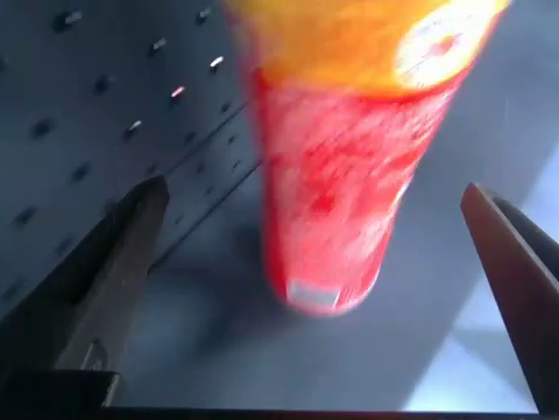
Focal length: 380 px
(1) Please tell me the depth of pixel <157, 389> as seen from the camera.
Solution: Approximately 19 centimetres.
(2) which one closer to camera, pixel <287, 370> or pixel <2, 278>?
Solution: Pixel <2, 278>.
(3) I'd like the distance from the camera to pixel <73, 137>.
Solution: Approximately 13 centimetres.
(4) Between pixel <73, 137> and pixel <157, 389>, how far is it?
Solution: Approximately 13 centimetres.
(5) depth of pixel <203, 62>
Solution: Approximately 16 centimetres.
